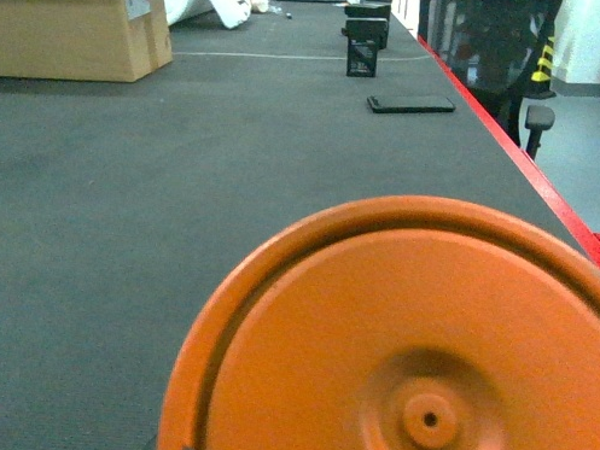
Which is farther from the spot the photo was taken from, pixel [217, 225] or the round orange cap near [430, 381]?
pixel [217, 225]
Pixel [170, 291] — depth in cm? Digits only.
47.1
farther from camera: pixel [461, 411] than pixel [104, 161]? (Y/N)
N
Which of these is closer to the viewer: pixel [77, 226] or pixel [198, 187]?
pixel [77, 226]
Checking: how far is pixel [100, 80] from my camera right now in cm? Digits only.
117.1
